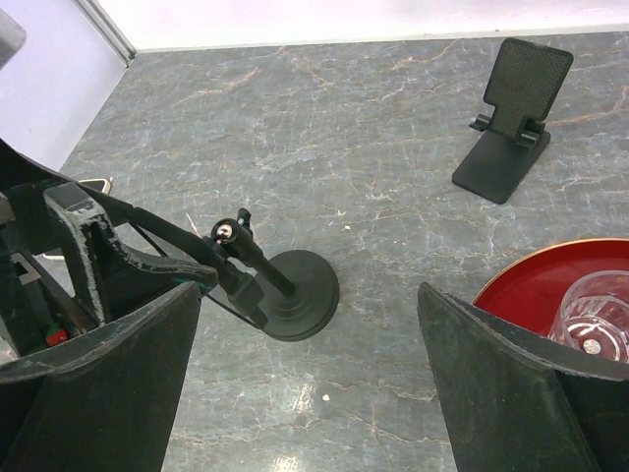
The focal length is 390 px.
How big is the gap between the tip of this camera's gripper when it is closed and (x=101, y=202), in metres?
0.174

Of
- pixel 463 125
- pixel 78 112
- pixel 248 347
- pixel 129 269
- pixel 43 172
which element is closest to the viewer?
pixel 129 269

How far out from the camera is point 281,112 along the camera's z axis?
625 millimetres

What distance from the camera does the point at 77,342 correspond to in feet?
0.296

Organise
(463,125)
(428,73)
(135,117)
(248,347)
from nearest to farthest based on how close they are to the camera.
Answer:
1. (248,347)
2. (463,125)
3. (428,73)
4. (135,117)

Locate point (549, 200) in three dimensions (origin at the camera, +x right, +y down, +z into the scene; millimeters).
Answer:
(268, -41, 431)

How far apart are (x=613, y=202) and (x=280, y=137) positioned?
0.437 meters

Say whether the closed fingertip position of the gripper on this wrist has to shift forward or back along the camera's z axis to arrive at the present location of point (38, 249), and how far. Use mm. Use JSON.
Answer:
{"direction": "forward", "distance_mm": 83}

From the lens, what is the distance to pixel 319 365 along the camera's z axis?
1.384 ft

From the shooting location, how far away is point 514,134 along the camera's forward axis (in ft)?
1.364

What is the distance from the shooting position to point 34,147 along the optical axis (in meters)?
0.762

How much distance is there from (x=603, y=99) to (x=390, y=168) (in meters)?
0.270

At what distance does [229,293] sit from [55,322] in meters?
0.117

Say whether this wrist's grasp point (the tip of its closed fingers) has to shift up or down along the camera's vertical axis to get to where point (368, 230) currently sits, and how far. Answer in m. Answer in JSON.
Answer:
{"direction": "up", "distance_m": 0.028}

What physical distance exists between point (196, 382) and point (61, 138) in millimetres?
652

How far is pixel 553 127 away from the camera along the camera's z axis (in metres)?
0.470

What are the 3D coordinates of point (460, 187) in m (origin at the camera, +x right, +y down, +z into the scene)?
(0.181, -0.061, 0.471)

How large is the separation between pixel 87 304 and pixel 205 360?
339 millimetres

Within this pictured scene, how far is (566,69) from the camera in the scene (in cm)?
35.4

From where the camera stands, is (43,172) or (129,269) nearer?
(129,269)

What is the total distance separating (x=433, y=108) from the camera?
0.538 m

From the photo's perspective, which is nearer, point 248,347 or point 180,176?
point 248,347

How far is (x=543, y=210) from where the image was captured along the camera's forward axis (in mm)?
427

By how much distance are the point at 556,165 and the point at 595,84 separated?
5.33 inches

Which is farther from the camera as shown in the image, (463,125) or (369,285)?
(463,125)

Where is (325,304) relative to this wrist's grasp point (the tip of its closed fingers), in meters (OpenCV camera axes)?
(0.017, 0.056, 0.287)

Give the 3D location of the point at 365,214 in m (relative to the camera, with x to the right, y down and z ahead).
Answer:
(0.067, -0.028, 0.493)
